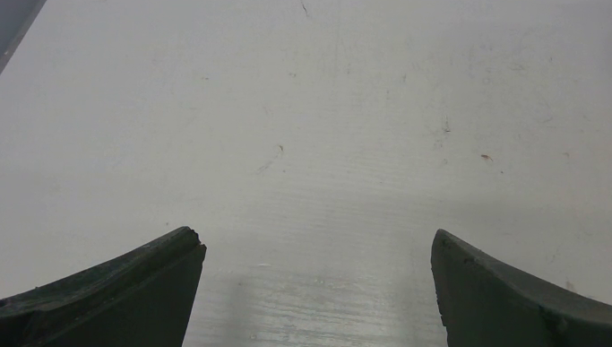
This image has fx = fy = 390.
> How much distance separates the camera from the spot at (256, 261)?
19.0 cm
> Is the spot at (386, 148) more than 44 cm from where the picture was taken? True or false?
false
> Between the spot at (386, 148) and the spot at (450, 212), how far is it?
5.0 cm
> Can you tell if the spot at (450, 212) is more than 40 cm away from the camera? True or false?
false
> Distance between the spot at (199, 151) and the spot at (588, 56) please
25.2 cm
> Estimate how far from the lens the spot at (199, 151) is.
22.4 cm
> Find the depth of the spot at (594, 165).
20.3 cm
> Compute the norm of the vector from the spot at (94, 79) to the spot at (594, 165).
30.3 cm
